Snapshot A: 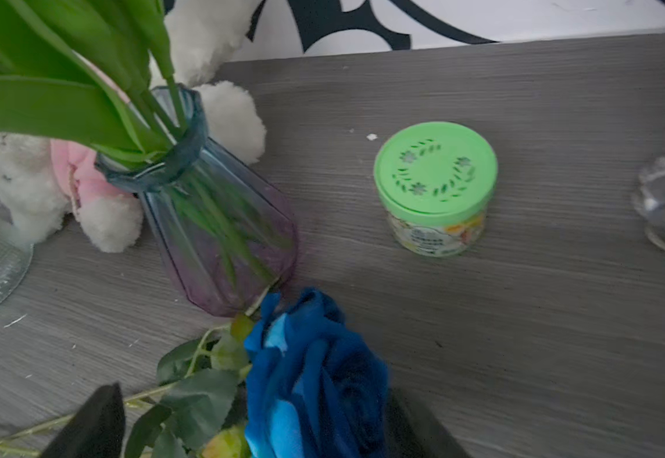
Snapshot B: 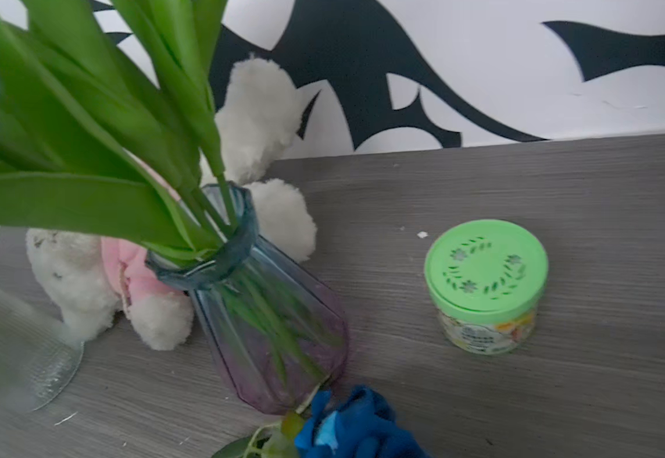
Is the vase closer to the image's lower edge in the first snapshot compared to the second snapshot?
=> no
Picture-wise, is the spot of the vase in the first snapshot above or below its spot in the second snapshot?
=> above
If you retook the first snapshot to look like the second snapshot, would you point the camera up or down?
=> up
